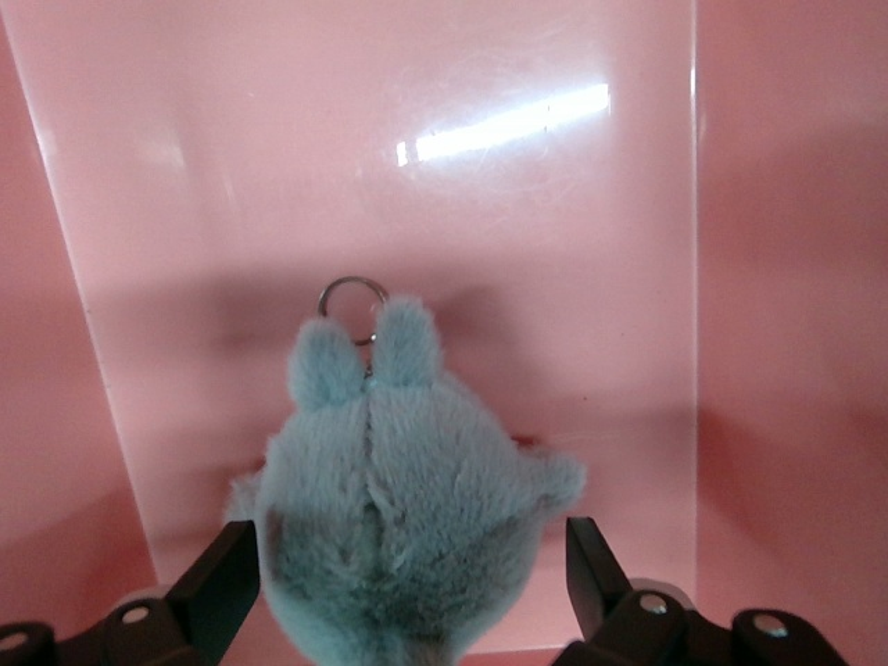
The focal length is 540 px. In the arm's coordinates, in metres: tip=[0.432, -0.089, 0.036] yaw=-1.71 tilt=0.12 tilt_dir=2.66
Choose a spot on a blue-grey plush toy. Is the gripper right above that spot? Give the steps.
Blue-grey plush toy: at (404, 527)
Where the gripper would land: (411, 530)
Gap right in the picture ≈ 0.001 m
Gap up in the picture ≈ 0.016 m
Picture right, in the arm's axes = (cos(yaw), sin(yaw)) = (cos(-1.71), sin(-1.71)) = (-0.139, -0.990)
Picture up, in the arm's axes = (-sin(yaw), cos(yaw)) = (0.990, -0.139)
Move = gap right · picture right + gap up · picture up = 0.001 · (-0.139, -0.990) + 0.016 · (0.990, -0.139) = (0.016, -0.003) m
Goal = tip + move = (0.432, -0.089) + (0.016, -0.003) = (0.448, -0.092) m
Distance to move = √(0.016² + (-0.003)²) = 0.016 m
Lined up (within 0.02 m)? 0.016 < 0.02, so yes
